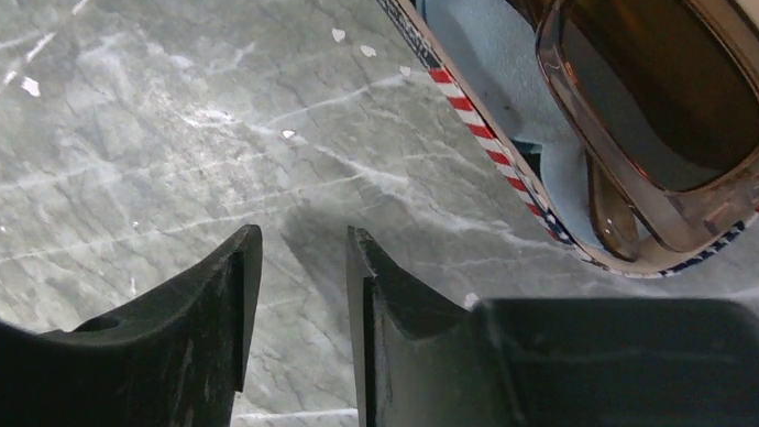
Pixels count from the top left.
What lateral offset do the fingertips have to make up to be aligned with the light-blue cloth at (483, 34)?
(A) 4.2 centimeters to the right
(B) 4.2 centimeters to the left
A
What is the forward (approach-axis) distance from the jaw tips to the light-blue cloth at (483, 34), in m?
0.011 meters
